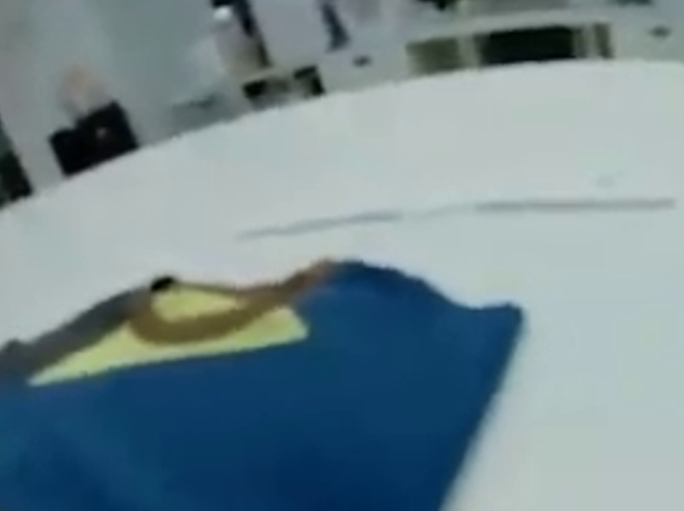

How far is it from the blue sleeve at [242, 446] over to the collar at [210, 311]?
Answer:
About 121 millimeters, straight-line.
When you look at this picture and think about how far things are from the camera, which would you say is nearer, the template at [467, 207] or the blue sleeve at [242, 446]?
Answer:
The blue sleeve is closer.
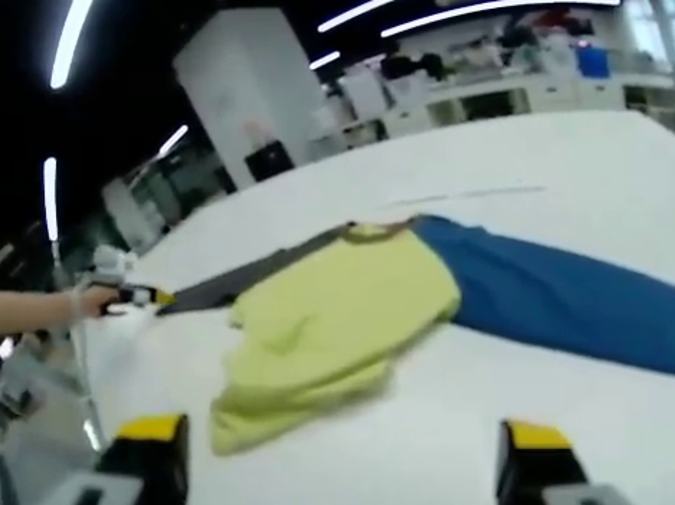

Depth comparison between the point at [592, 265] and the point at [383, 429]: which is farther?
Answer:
The point at [592, 265].
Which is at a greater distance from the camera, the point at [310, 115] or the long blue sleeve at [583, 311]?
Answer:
That's the point at [310, 115].
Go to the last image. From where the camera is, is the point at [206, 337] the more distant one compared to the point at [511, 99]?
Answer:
No
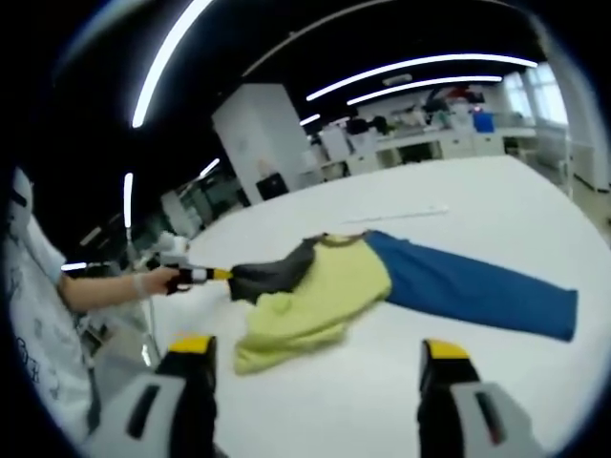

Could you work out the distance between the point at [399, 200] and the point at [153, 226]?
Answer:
Best guess: 6064 millimeters.
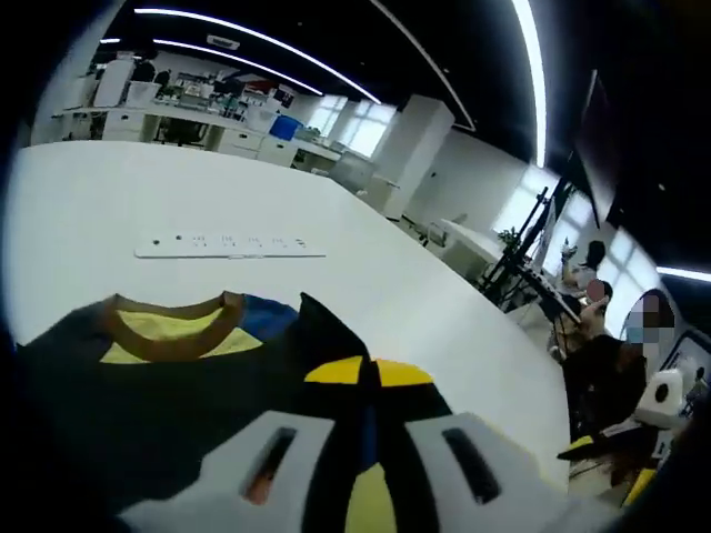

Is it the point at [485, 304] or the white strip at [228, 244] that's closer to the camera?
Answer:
The white strip at [228, 244] is closer to the camera.
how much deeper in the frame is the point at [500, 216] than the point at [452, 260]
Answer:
By about 1648 millimeters.
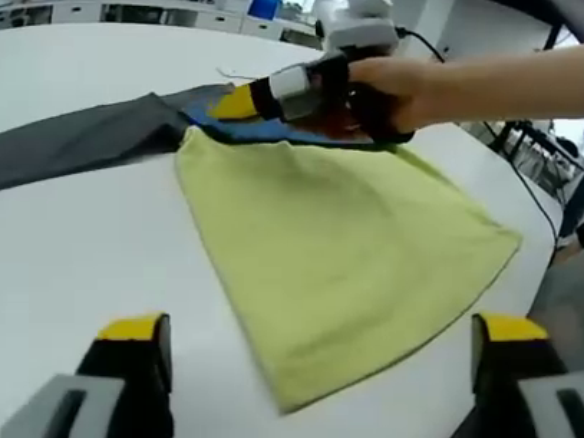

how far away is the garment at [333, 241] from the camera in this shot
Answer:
It's roughly 235 millimeters from the lens.
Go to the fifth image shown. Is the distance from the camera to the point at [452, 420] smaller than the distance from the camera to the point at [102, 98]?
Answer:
Yes
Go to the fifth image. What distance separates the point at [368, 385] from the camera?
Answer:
Estimated at 148 millimeters.
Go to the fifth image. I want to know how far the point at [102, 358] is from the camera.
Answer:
Approximately 74 millimeters.
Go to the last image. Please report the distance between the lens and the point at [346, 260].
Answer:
I'd estimate 223 millimeters.
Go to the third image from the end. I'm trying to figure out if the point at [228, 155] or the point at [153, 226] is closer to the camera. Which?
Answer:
The point at [228, 155] is nearer.
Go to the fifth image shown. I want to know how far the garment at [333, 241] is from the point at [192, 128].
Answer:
roughly 178 millimeters
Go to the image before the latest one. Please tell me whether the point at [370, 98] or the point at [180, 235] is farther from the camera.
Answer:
the point at [370, 98]
